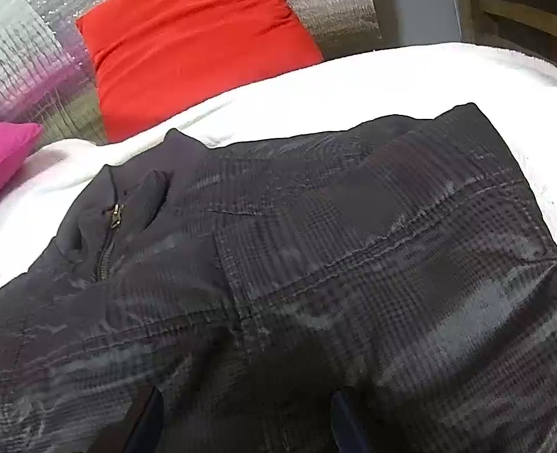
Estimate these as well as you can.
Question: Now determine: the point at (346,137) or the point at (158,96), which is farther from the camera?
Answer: the point at (158,96)

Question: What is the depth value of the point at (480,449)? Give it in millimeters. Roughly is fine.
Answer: about 81 mm

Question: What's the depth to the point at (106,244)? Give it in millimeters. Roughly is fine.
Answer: about 252 mm

